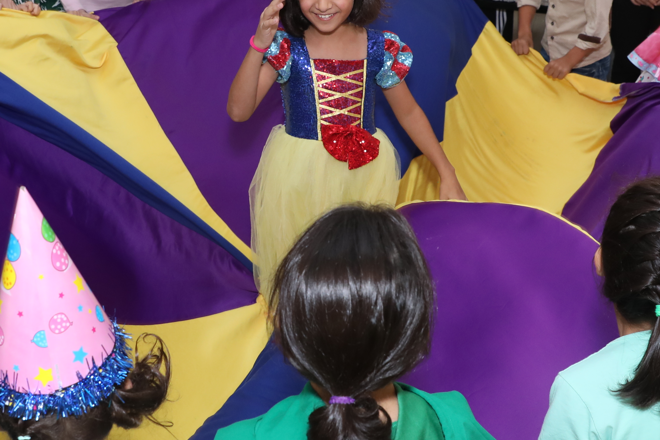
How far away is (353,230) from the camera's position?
1.31 metres

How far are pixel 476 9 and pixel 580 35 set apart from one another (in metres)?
0.49

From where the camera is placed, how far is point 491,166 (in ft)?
10.4

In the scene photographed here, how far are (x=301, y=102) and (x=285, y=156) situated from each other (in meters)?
0.14

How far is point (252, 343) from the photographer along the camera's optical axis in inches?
100

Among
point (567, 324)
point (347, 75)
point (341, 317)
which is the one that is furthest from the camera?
point (347, 75)

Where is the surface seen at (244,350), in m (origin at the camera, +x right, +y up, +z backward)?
(-0.21, -0.32, -2.52)

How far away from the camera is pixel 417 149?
3009mm

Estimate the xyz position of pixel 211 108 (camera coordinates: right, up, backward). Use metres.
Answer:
(-0.34, 0.32, -2.92)

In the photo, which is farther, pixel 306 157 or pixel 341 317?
pixel 306 157

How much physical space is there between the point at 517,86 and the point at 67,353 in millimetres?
2331

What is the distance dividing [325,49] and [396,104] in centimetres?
25

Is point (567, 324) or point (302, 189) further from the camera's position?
point (302, 189)

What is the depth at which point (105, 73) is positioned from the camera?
2887mm

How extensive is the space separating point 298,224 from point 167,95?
2.09 feet

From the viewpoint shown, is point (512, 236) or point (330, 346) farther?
point (512, 236)

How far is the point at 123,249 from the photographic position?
8.41ft

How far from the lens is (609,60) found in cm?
383

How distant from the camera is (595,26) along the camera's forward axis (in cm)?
361

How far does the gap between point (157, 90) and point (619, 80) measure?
7.03ft

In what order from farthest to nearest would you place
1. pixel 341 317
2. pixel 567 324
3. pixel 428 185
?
1. pixel 428 185
2. pixel 567 324
3. pixel 341 317

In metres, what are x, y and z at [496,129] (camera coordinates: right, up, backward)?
(0.53, 0.29, -3.25)

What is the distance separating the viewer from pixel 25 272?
1.28 metres
